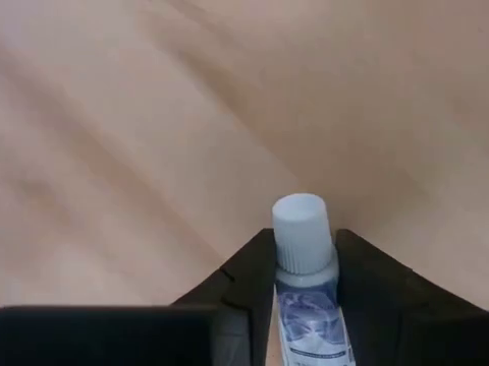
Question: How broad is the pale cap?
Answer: 0.016 meters.

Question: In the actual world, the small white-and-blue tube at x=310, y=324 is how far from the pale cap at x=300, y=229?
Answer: 0.032 meters.

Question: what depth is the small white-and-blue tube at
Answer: 0.100 meters.

